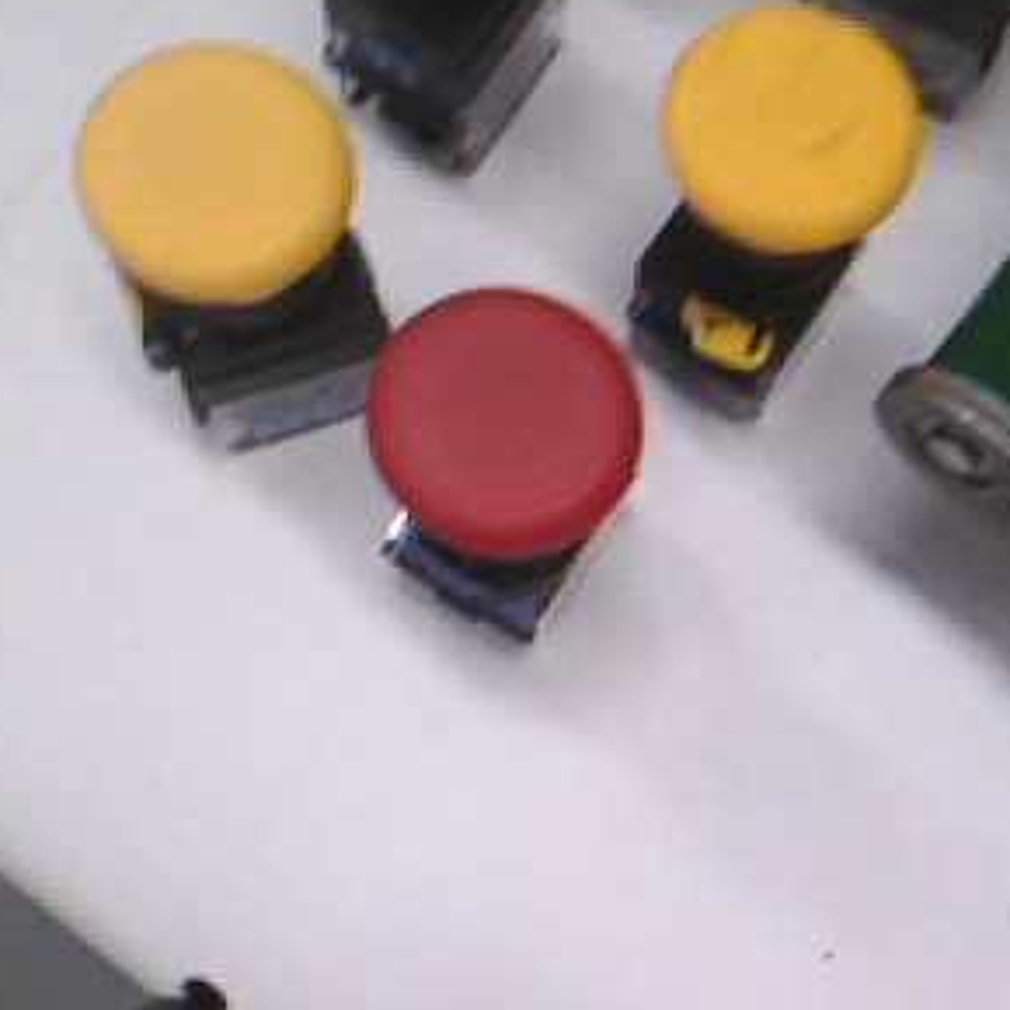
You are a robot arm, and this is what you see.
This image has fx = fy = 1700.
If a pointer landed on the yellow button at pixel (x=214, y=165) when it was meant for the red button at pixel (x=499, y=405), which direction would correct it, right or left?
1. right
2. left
1.
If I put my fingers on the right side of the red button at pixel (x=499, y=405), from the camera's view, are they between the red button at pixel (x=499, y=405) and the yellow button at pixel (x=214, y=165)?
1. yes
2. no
2.
